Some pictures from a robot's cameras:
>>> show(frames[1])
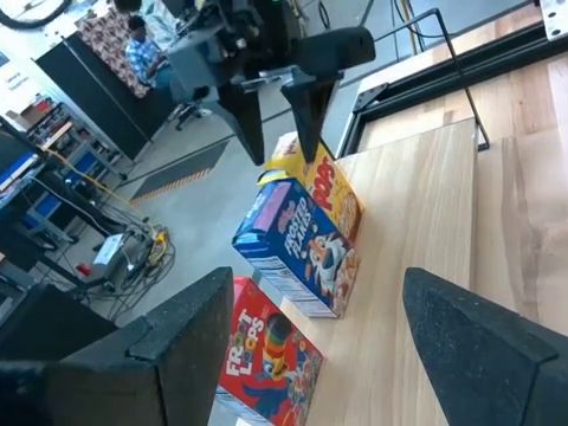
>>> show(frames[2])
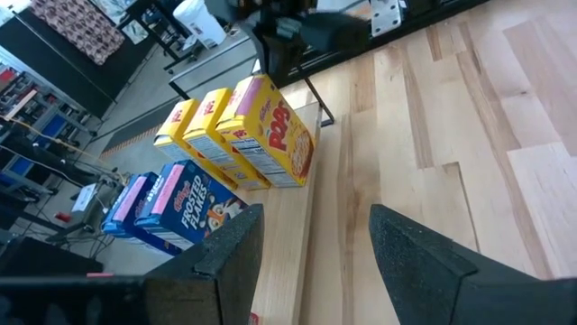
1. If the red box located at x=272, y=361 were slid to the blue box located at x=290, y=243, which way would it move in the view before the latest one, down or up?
up
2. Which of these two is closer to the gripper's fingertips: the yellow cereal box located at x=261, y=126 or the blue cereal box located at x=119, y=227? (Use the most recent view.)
yellow cereal box
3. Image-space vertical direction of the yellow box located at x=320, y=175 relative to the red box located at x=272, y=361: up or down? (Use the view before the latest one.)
up
